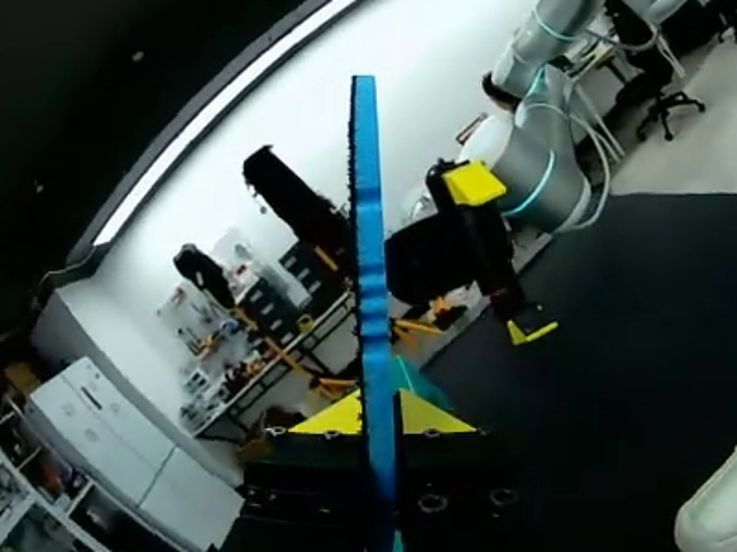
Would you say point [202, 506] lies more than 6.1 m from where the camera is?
No
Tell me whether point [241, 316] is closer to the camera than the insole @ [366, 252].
No
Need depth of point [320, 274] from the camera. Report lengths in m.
2.83
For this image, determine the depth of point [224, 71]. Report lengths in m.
2.56
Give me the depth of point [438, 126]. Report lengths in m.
3.06
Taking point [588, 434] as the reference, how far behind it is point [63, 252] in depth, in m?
2.31
